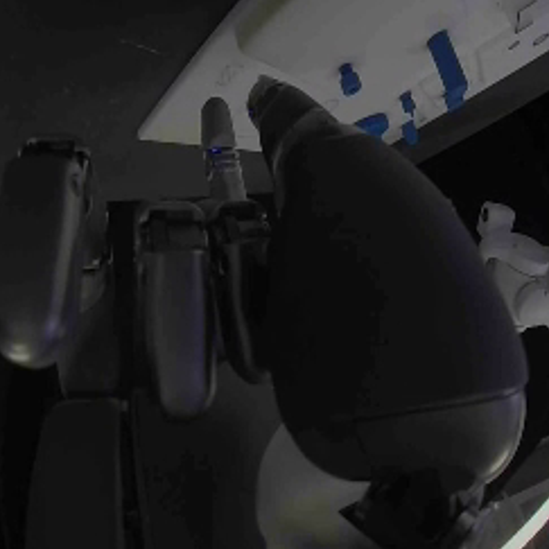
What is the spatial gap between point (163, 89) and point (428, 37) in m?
0.183

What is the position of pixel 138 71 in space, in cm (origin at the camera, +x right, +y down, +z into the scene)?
(-8.2, -9.1, 14.8)

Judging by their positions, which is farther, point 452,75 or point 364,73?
point 364,73

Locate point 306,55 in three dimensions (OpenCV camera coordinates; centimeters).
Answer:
(1.8, -9.6, 14.7)

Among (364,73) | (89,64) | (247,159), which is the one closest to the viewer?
(89,64)

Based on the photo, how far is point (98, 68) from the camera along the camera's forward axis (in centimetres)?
13.5

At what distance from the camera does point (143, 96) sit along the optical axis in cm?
17.0

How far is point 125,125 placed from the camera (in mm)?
194

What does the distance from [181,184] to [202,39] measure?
20.3 centimetres

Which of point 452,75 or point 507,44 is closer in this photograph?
point 452,75

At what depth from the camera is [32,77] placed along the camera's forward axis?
4.75 inches

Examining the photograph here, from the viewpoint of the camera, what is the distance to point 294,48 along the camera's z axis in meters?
0.139

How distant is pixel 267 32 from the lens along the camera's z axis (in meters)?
0.121

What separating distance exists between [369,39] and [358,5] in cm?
3.4

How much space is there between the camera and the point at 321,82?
7.11 inches

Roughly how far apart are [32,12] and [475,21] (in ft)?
0.988

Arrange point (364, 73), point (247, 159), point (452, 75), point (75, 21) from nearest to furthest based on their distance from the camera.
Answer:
point (75, 21)
point (452, 75)
point (364, 73)
point (247, 159)

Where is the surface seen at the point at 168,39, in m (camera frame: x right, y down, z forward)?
(-0.059, -0.097, 0.133)

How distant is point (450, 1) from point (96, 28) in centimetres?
20.1

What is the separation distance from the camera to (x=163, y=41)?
13.4 centimetres

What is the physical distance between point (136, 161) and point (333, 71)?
183 millimetres

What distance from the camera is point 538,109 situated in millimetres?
871

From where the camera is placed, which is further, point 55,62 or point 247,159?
point 247,159
